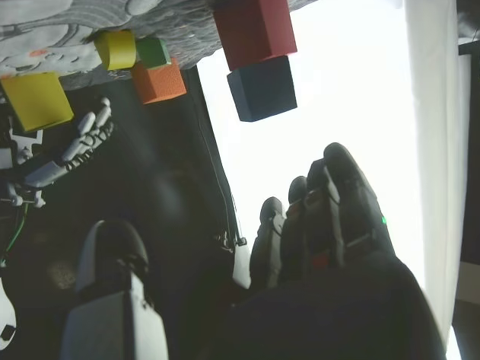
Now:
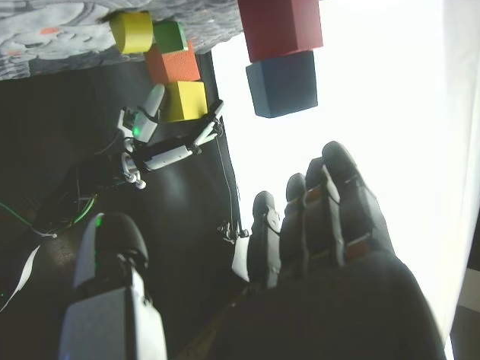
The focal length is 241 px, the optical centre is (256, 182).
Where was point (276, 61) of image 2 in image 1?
[253, 67]
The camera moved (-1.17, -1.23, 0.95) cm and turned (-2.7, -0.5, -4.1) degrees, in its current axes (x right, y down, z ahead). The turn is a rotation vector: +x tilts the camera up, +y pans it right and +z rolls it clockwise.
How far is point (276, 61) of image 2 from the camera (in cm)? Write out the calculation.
Same point in image 1: (253, 67)
Lens distortion: small
Without the rotation = (253, 67) rotated by (2.7, 0.5, 4.1) degrees = (264, 53)
Disparity in x = 264 - 276 = -12 px
Pixels from centre = 264 - 256 = 8 px
Depth = (focal length · move right - pixels from centre · move ahead) / disparity = (241 · (-1.17) - 8 · 0.95) / (-12) = (-281.97 - 7.6) / (-12) = -289.57 / (-12) = 24.1 cm
